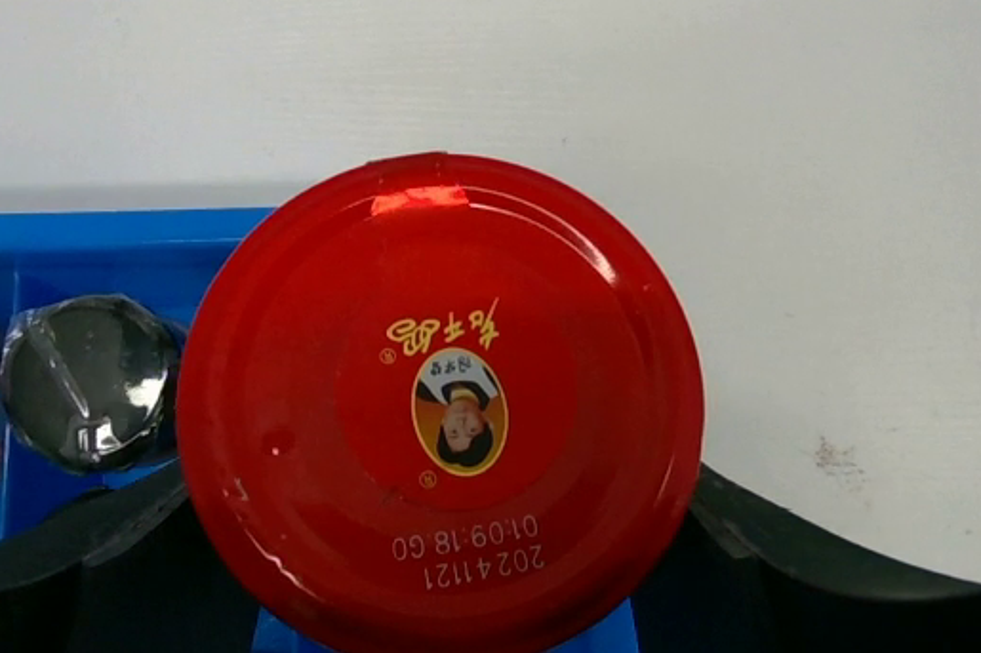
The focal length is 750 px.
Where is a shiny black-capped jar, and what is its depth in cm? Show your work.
Location: (90, 379)
Opposite edges: (93, 296), (93, 473)
Size in the image = 473 - 296 = 177 px
Actual size ~ 4.0 cm
Distance = focal length * actual size / size in the image = 750 * 4.0 / 177 = 16.9 cm
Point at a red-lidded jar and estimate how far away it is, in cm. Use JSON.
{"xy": [442, 410], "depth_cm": 8.9}
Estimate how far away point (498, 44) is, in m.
0.300
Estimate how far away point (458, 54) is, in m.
0.299
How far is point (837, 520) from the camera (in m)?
0.273
